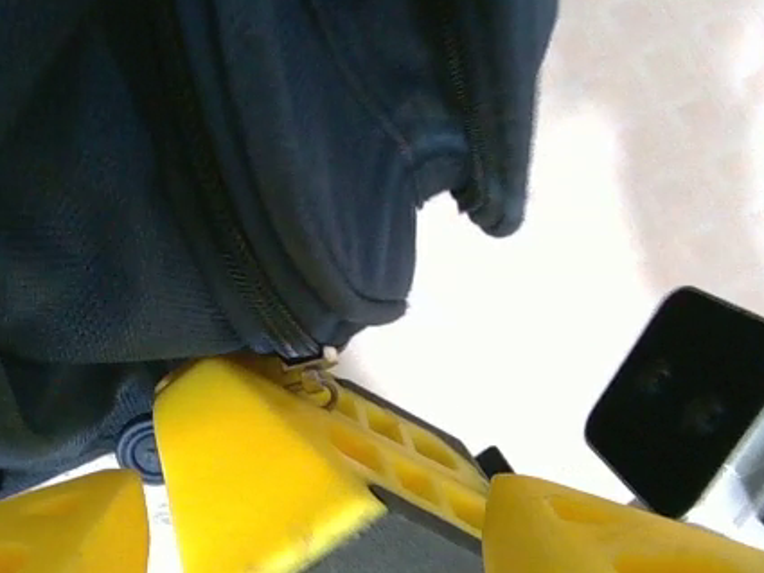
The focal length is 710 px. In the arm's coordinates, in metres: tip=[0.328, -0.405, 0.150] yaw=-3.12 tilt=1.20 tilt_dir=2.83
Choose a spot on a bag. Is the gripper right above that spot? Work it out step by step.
Bag: at (90, 126)
Going straight down, the gripper lands at: (60, 404)
Gap right in the picture ≈ 0.014 m
Gap up in the picture ≈ 0.044 m
Picture right, in the arm's axes = (cos(yaw), sin(yaw)) = (cos(-3.12), sin(-3.12)) = (-1.000, -0.022)
Picture up, in the arm's axes = (-sin(yaw), cos(yaw)) = (0.022, -1.000)
Move = gap right * picture right + gap up * picture up = 0.014 * (-1.000, -0.022) + 0.044 * (0.022, -1.000) = (-0.013, -0.044) m
Target = tip + move = (0.328, -0.405) + (-0.013, -0.044) = (0.315, -0.449) m
Length of the move = sqrt((-0.013)^2 + (-0.044)^2) = 0.046 m
Lined up (within 0.02 m)? 0.046 >= 0.02, so no
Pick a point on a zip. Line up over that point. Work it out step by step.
Zip: at (254, 288)
Going straight down, the gripper lands at: (60, 404)
Gap right in the picture ≈ 0.021 m
Gap up in the picture ≈ 0.016 m
Picture right, in the arm's axes = (cos(yaw), sin(yaw)) = (cos(-3.12), sin(-3.12)) = (-1.000, -0.022)
Picture up, in the arm's axes = (-sin(yaw), cos(yaw)) = (0.022, -1.000)
Move = gap right * picture right + gap up * picture up = 0.021 * (-1.000, -0.022) + 0.016 * (0.022, -1.000) = (-0.021, -0.016) m
Target = tip + move = (0.328, -0.405) + (-0.021, -0.016) = (0.307, -0.421) m
Length of the move = sqrt((-0.021)^2 + (-0.016)^2) = 0.026 m
Lined up before the move (within 0.02 m)? 0.026 >= 0.02, so no
